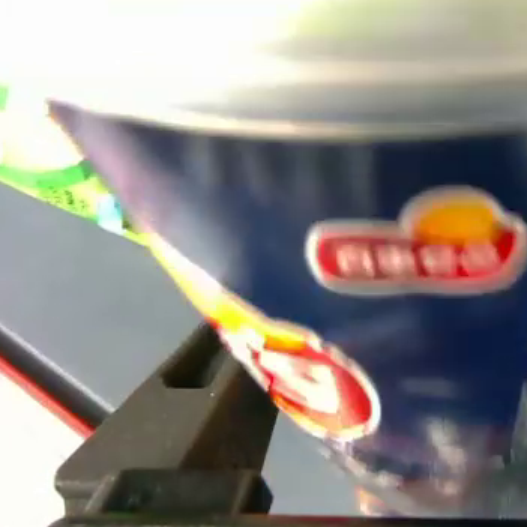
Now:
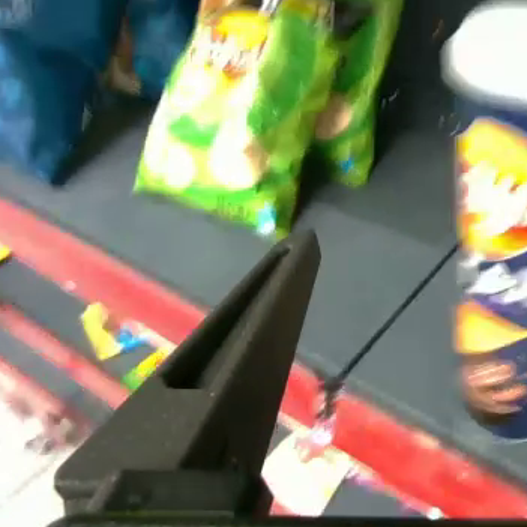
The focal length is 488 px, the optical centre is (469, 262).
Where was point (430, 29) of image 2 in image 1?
out of view
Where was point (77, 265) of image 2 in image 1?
out of view
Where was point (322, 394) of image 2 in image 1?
hidden
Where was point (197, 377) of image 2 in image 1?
on the gripper
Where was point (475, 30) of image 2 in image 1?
out of view
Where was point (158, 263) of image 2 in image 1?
out of view
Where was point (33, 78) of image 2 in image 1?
out of view
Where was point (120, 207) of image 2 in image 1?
out of view
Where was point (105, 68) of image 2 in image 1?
out of view
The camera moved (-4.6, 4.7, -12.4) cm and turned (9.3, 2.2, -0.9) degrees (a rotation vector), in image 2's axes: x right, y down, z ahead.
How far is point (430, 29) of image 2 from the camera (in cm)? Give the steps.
Same point in image 1: out of view, so can't triangulate
Estimated depth ≈ 46.5 cm
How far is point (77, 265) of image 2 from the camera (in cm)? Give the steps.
Same point in image 1: out of view, so can't triangulate
Estimated depth ≈ 39.3 cm
